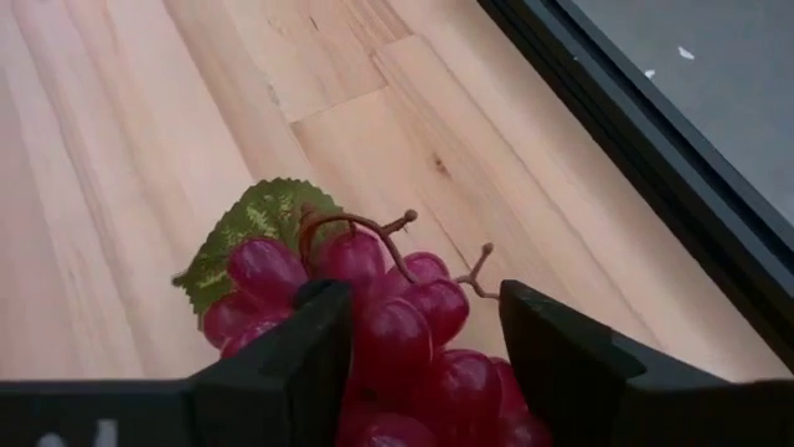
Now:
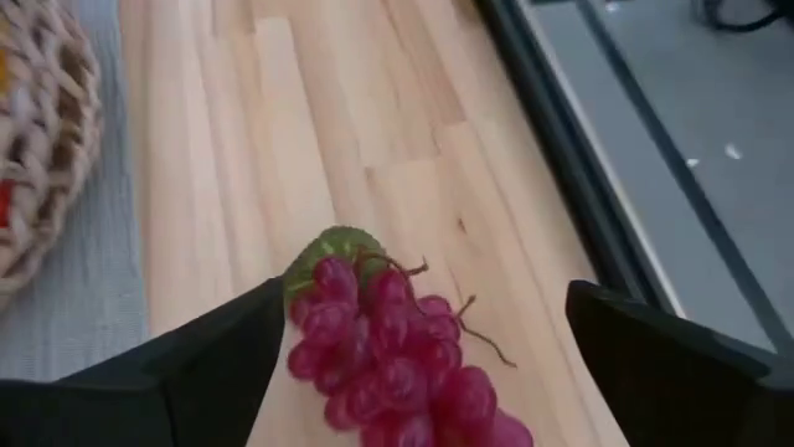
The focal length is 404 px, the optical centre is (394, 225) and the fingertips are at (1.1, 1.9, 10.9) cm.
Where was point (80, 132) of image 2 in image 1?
out of view
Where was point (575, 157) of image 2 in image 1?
[567, 34]
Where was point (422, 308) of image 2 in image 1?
[409, 272]
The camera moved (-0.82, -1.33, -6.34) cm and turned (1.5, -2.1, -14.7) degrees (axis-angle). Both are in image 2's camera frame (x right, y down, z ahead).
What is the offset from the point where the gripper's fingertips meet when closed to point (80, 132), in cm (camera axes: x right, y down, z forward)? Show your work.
Match in image 1: out of view, so can't triangulate
Depth ≈ 18.5 cm
Right of the camera ≈ -14.6 cm
Down from the camera ≈ -4.3 cm
Offset = (right, down, depth) - fingertips = (-14.6, -4.3, 18.5) - (1.1, 1.9, 10.9) = (-15.7, -6.2, 7.6) cm
If I closed now, would that point be between the fingertips? no
